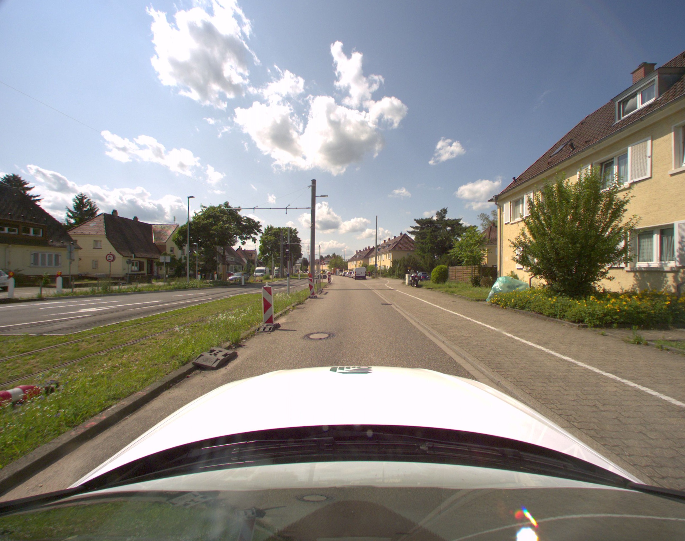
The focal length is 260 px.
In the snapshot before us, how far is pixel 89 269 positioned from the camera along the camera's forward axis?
33176 millimetres

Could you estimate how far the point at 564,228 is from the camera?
27.5 feet

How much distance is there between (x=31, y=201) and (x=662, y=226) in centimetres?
4751

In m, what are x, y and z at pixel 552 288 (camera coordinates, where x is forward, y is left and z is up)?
(8.45, -6.76, -0.64)

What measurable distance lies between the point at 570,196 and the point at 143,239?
5037cm

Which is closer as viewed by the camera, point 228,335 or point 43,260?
point 228,335

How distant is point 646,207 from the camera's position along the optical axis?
8497 millimetres

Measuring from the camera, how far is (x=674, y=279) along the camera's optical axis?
7759 mm

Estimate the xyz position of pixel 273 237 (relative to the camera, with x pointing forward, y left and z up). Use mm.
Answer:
(58779, 16812, 7030)

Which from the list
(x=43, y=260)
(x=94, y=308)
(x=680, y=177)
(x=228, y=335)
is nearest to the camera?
(x=228, y=335)

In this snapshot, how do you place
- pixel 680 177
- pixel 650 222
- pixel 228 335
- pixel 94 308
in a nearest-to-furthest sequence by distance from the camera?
pixel 228 335 < pixel 680 177 < pixel 650 222 < pixel 94 308

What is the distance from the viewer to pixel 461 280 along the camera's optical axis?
71.4 ft

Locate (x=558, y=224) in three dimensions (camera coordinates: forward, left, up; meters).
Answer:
(8.06, -6.63, 1.38)

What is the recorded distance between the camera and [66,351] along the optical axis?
17.9ft

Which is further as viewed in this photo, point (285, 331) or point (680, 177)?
point (680, 177)

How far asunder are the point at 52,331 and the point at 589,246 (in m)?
16.0

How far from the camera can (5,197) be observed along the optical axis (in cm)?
2500

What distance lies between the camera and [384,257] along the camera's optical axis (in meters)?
64.7

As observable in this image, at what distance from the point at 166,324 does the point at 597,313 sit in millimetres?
12444

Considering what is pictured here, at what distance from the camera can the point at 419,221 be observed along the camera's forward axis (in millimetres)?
55215

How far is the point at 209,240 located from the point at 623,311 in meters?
35.1

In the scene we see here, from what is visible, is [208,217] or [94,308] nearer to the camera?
[94,308]

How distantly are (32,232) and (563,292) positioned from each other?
40.8 metres
